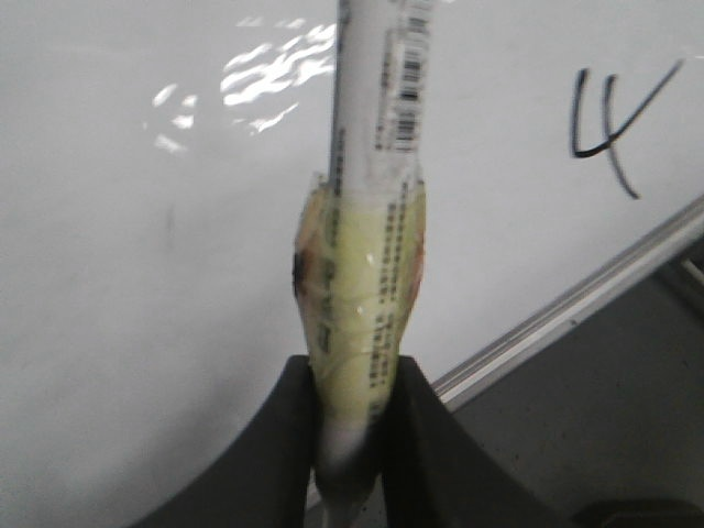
> For my depth test, please say which of pixel [53, 63] and pixel [582, 261] is the farther object.
A. pixel [582, 261] B. pixel [53, 63]
A. pixel [582, 261]
> Guess how far pixel [78, 86] is from the lens.
A. 2 inches B. 3 inches C. 5 inches D. 6 inches
D. 6 inches
> Pixel [39, 232] — depth?
A. 3 inches B. 29 inches C. 14 inches D. 7 inches
D. 7 inches
> Could you check if pixel [39, 248] is closer to the camera than 20 inches?
A. Yes B. No
A. Yes
> Quick check: how far is pixel [19, 495] from pixel [157, 417]?
A. 9 inches B. 4 inches C. 2 inches
C. 2 inches
> What's the camera's distance to pixel [19, 495]?
A. 8 inches B. 13 inches
A. 8 inches
> Work out how far pixel [157, 417] is from the camera's viewpoint.
A. 45 inches B. 25 inches C. 8 inches D. 14 inches
C. 8 inches
